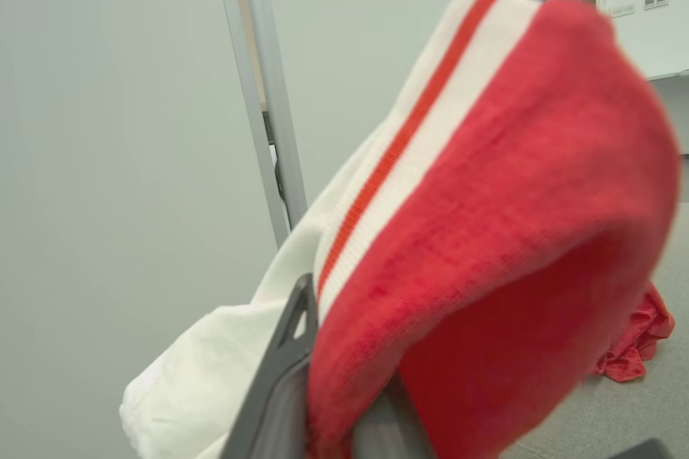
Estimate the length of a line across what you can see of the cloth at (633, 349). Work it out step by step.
Physical span ≈ 10.4 cm
Edge pixels: (613, 379), (664, 304)
Apparent span = √((664 - 613)² + (379 - 304)²) = 91 px
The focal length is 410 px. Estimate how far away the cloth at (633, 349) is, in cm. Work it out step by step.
Distance = focal length · physical span / apparent span = 410 · 10.4 / 91 = 46.9 cm
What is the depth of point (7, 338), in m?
0.494
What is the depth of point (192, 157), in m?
0.619
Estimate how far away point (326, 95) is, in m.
0.764
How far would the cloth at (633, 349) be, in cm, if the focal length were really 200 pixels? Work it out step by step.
Distance = focal length · physical span / apparent span = 200 · 10.4 / 91 = 22.9 cm
